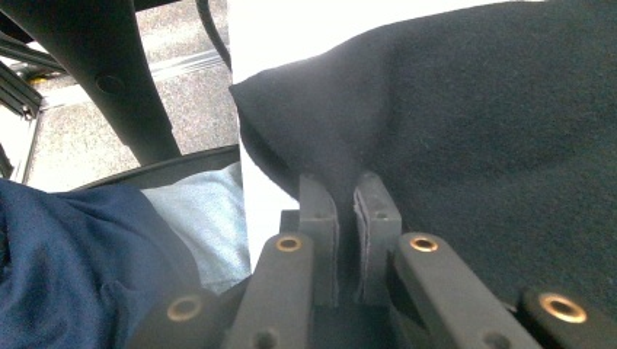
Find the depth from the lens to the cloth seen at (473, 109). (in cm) 14.0 centimetres
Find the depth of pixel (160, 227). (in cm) 22.3 centimetres
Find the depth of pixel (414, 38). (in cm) 15.5 centimetres
